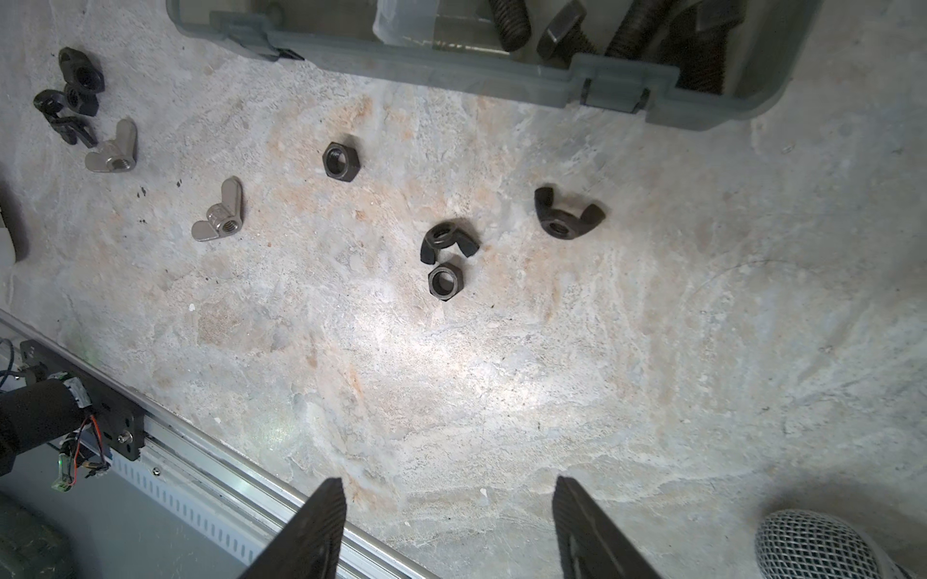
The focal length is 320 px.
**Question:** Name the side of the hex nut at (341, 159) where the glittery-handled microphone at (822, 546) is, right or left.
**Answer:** right

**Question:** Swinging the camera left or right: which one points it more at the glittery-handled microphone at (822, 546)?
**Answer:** right

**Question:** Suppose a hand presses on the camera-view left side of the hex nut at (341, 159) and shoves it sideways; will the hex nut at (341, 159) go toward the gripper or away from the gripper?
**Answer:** toward the gripper

